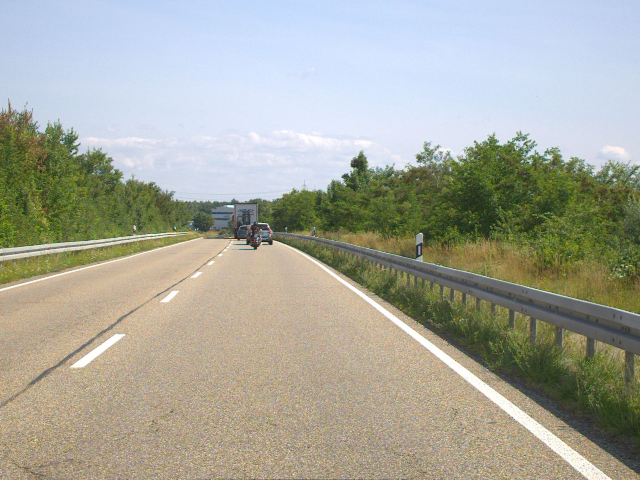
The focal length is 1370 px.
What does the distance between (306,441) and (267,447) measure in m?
0.41

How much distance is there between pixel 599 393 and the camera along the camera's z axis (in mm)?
10965

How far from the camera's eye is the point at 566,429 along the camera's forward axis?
32.6ft

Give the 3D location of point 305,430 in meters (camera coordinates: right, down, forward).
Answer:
(-0.11, 1.36, 9.88)

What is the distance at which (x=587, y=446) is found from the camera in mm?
9239

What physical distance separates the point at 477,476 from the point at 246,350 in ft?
25.4

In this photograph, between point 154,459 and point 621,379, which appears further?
point 621,379

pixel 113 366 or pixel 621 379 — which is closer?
pixel 621 379

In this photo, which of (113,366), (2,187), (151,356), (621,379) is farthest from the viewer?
(2,187)

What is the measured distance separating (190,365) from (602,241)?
26463 millimetres

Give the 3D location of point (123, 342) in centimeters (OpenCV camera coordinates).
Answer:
(-242, 125, 1678)

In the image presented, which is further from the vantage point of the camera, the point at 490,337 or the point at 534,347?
the point at 490,337

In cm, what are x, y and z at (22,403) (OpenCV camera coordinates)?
(-244, 133, 1118)

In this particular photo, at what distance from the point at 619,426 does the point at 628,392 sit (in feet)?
5.23

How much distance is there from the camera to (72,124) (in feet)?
233

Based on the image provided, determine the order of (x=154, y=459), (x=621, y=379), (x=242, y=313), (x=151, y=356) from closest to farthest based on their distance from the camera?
(x=154, y=459) < (x=621, y=379) < (x=151, y=356) < (x=242, y=313)

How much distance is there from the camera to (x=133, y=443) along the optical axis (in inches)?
366

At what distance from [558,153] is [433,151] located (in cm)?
1767

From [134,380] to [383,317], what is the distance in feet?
29.0

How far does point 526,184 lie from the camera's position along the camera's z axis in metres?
46.9

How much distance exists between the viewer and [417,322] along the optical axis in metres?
19.8

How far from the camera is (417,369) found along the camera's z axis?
1389 cm

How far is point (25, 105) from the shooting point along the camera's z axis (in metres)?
60.7
